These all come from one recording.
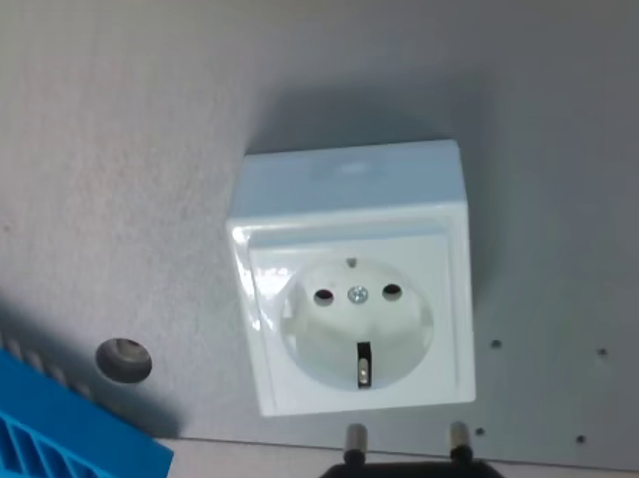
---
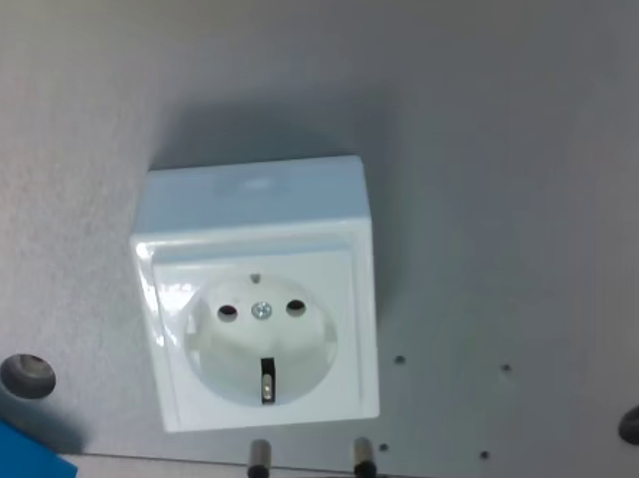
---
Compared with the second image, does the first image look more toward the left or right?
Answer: left
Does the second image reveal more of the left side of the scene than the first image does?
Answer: no
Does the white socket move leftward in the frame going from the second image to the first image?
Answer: no
